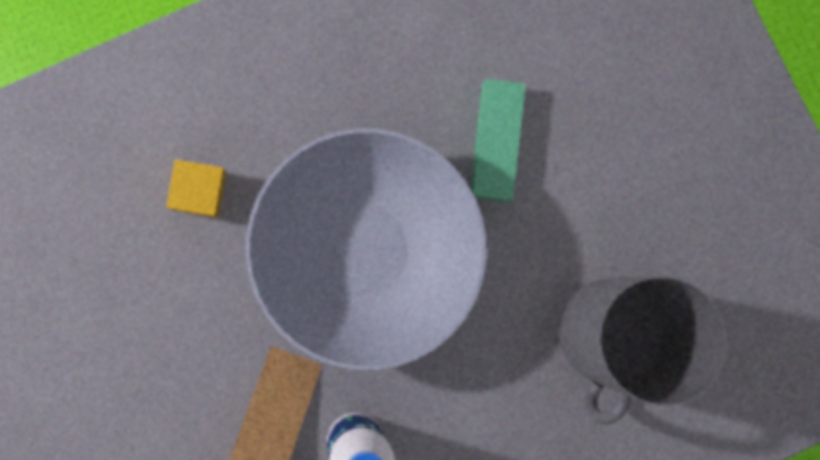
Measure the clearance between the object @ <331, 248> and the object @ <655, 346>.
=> 8.1 cm
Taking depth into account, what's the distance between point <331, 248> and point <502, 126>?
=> 17.8 cm
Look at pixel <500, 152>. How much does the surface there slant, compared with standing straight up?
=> 90 deg
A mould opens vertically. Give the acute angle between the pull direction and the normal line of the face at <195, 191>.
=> 0 deg
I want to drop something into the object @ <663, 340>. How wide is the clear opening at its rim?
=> 9.1 cm
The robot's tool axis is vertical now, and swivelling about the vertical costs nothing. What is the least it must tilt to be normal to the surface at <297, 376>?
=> 13 deg
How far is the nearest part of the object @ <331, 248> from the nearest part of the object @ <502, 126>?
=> 2.6 cm
